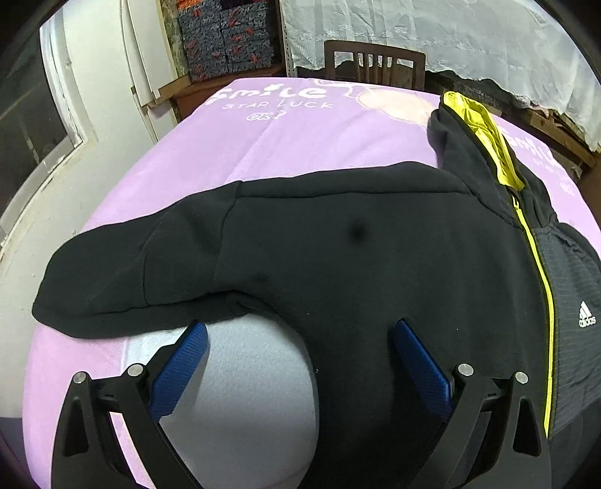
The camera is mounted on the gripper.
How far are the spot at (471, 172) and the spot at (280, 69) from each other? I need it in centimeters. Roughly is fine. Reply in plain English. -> As the crow flies, the spot at (471, 172) to the spot at (280, 69) is 107 cm.
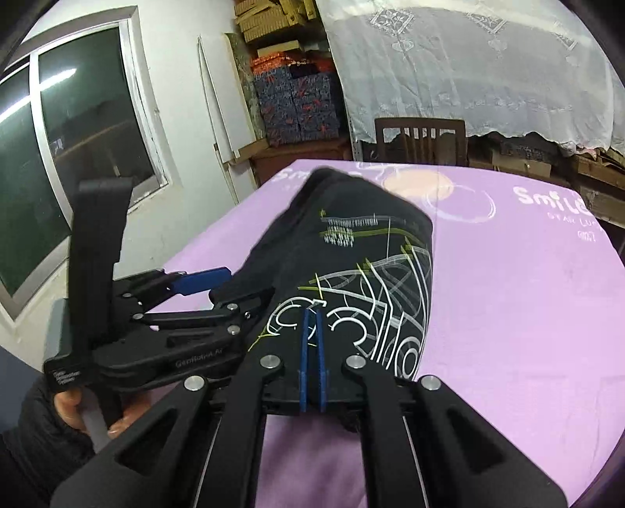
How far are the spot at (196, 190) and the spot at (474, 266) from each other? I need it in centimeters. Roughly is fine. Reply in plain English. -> As the crow flies, the spot at (196, 190) to the spot at (474, 266) is 129 cm.
